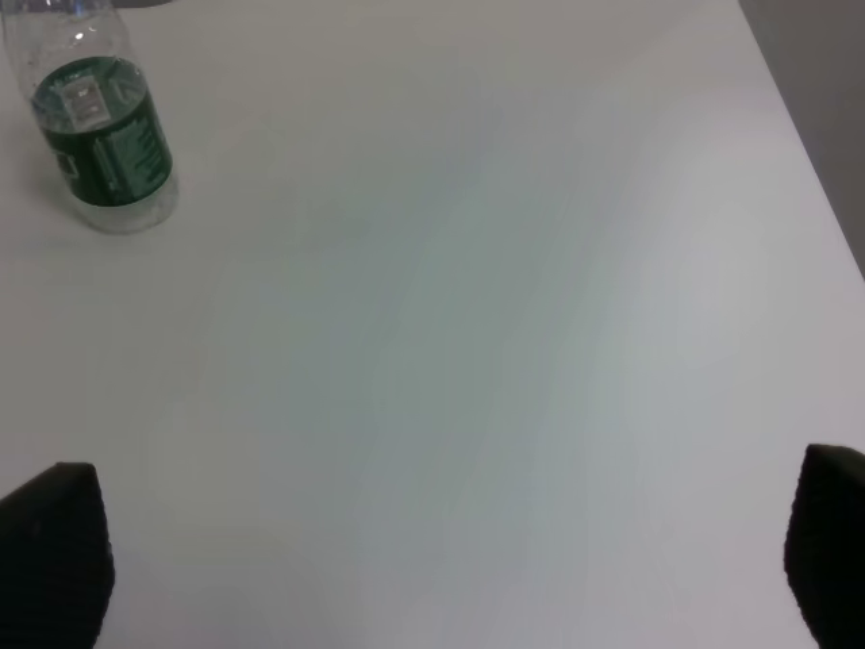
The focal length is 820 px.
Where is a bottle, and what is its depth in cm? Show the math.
Pixel: (102, 130)
Opposite edges: (40, 127), (147, 86)
Apparent span = √((147 - 40)² + (127 - 86)²) = 115 px
True span ≈ 5.1 cm
Distance from the camera = focal length × true span / apparent span = 820 × 5.1 / 115 = 36.4 cm
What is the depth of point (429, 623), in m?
0.330
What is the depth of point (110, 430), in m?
0.373
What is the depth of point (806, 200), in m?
0.507
